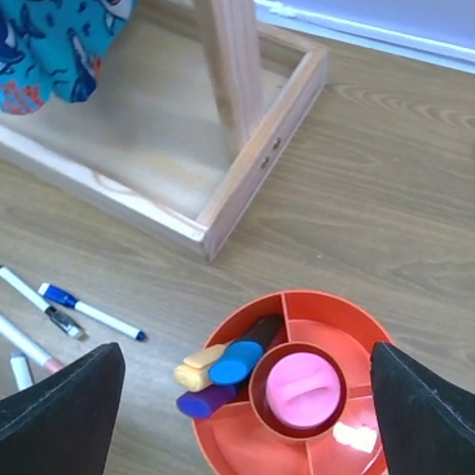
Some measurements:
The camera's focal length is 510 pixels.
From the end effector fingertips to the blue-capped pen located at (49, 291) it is 37.5 centimetres.
